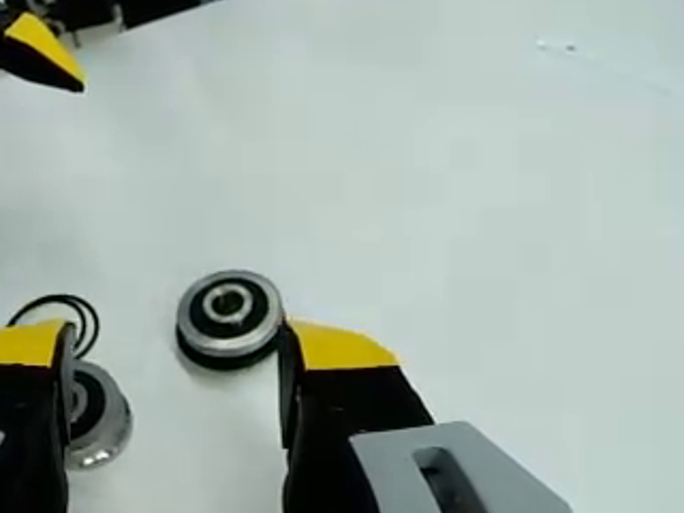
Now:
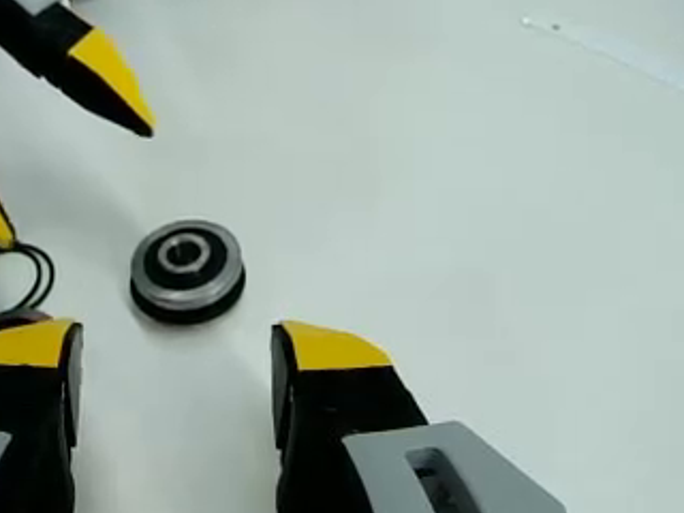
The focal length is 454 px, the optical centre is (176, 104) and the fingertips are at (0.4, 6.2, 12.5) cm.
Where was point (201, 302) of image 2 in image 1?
[246, 349]
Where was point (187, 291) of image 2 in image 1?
[232, 340]
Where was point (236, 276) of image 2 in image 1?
[277, 323]
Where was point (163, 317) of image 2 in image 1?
[210, 364]
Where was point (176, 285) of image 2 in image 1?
[222, 334]
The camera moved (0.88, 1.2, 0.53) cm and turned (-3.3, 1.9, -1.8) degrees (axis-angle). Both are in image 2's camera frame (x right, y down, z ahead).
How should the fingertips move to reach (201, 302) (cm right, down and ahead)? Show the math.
Match in image 1: (246, 349)
Lens distortion: too large to triangulate
Estimated depth ≈ 14.5 cm
Right of the camera ≈ 0.9 cm
Down from the camera ≈ 6.8 cm
Offset = (right, down, depth) − fingertips = (0.9, 6.8, 14.5) − (0.4, 6.2, 12.5) = (0.5, 0.6, 2.0) cm
If I closed now, would that point be between the fingertips? no
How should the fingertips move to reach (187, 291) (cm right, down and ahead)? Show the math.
Match in image 1: (232, 340)
Lens distortion: too large to triangulate
Estimated depth ≈ 14.7 cm
Right of the camera ≈ 0.4 cm
Down from the camera ≈ 6.5 cm
Offset = (right, down, depth) − fingertips = (0.4, 6.5, 14.7) − (0.4, 6.2, 12.5) = (0.0, 0.3, 2.2) cm
If I closed now, would that point be between the fingertips? no
